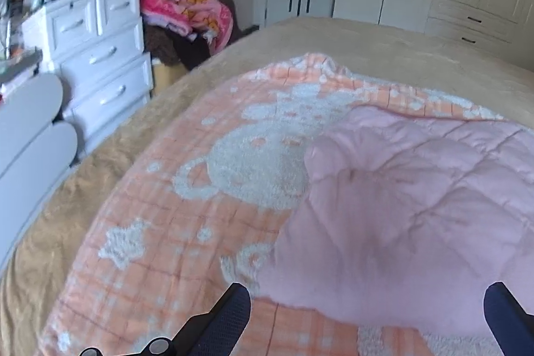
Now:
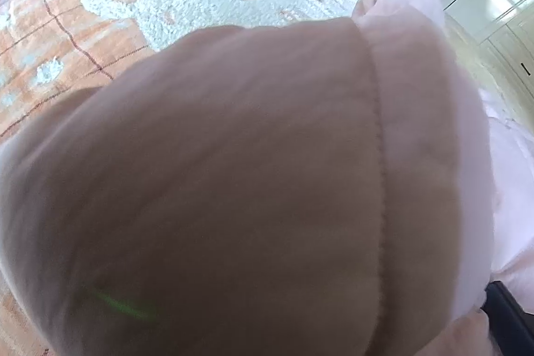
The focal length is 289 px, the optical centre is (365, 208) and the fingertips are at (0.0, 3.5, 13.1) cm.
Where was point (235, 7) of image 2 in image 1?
[260, 156]
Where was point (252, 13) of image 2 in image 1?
[270, 154]
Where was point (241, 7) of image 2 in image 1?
[263, 154]
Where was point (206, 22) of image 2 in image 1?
[255, 175]
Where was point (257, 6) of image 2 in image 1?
[269, 148]
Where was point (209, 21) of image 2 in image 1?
[256, 173]
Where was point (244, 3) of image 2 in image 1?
[262, 150]
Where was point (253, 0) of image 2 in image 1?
[264, 145]
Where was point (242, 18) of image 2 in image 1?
[268, 161]
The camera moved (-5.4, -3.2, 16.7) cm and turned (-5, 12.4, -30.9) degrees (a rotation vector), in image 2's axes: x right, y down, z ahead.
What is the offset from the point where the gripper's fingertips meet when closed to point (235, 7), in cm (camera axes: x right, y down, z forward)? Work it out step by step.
In image 1: (260, 156)
Lens distortion: too large to triangulate
Depth by eye ≈ 16.1 cm
Right of the camera ≈ -9.7 cm
Down from the camera ≈ -15.1 cm
From the fingertips = (right, down, depth) − fingertips = (-9.7, -15.1, 16.1) − (0.0, 3.5, 13.1) = (-9.7, -18.6, 3.0) cm
Between the fingers? no
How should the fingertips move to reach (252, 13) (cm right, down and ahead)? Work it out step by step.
In image 1: (270, 154)
Lens distortion: too large to triangulate
Depth by eye ≈ 17.1 cm
Right of the camera ≈ -8.6 cm
Down from the camera ≈ -14.9 cm
From the fingertips = (right, down, depth) − fingertips = (-8.6, -14.9, 17.1) − (0.0, 3.5, 13.1) = (-8.6, -18.4, 4.0) cm
Between the fingers? no
